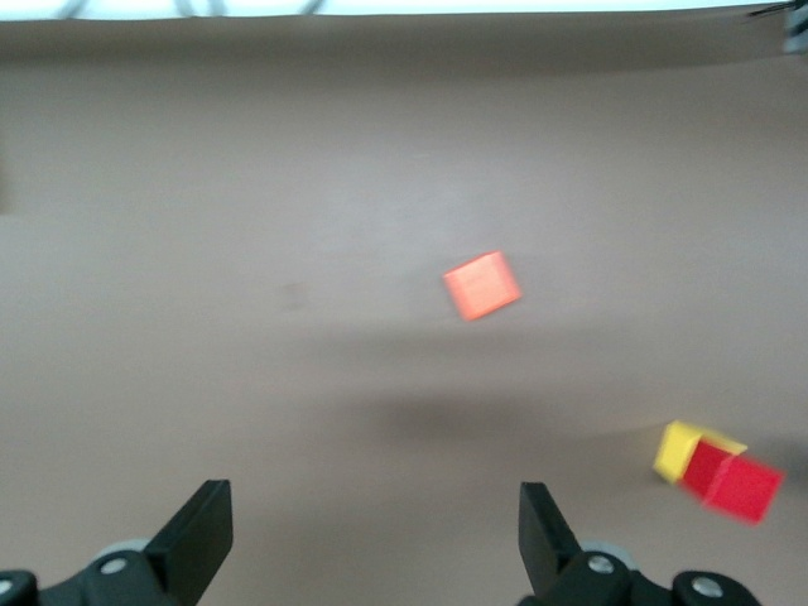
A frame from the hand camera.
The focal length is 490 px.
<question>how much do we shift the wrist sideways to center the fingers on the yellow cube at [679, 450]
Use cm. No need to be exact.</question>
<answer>right 28 centimetres</answer>
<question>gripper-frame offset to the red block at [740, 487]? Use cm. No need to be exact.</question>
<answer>right 29 centimetres, down 11 centimetres and forward 24 centimetres</answer>
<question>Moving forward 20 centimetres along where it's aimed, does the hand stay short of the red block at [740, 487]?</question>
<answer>yes</answer>
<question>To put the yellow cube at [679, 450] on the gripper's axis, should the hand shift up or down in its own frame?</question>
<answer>down</answer>
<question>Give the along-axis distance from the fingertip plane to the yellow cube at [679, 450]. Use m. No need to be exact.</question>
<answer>0.31 metres</answer>
